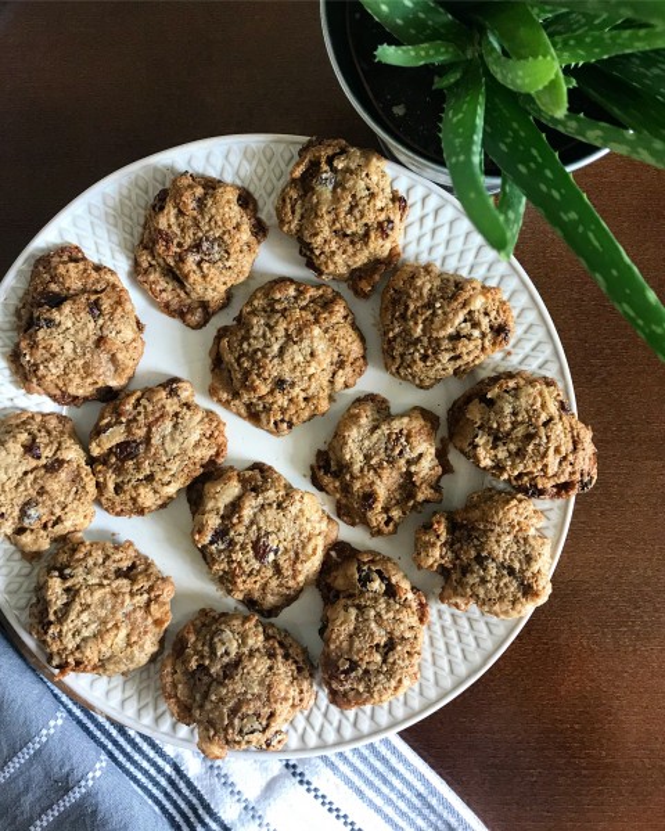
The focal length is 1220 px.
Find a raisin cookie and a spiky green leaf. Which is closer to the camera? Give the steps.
Raisin cookie: at (369, 628), depth ≈ 54.9 cm
Spiky green leaf: at (470, 154), depth ≈ 41.3 cm
Comparison: 41.3 < 54.9
Closer to the camera: spiky green leaf
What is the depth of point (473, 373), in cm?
56.8
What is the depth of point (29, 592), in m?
0.567
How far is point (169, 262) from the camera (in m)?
0.548
